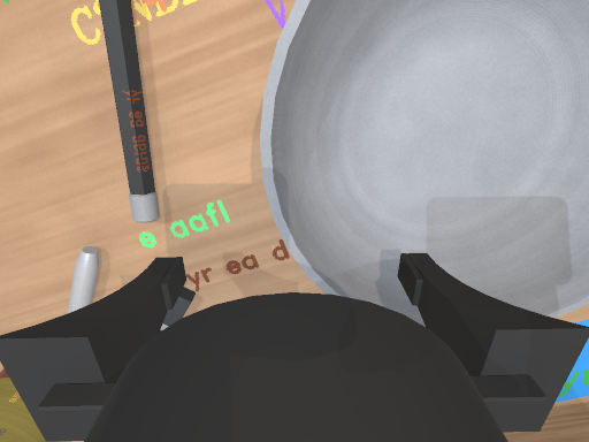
By my estimate, the pencil at pixel (130, 106) is 11.1 cm from the camera.
The camera sees the bowl at pixel (433, 146) at a depth of 12.2 cm.
The actual distance between the bowl at pixel (433, 146) and the plug at pixel (84, 279) is close to 15.6 cm.
The camera sees the surface at (532, 160) at a depth of 12.4 cm.
Relative to the camera, the surface at (436, 104) sits at a depth of 11.6 cm.
A string stretched from the surface at (436, 104) to the pencil at pixel (130, 106) would measure 10.9 cm.
Measured from the camera, the closer of the plug at pixel (84, 279) and the surface at (204, 47) is the surface at (204, 47).
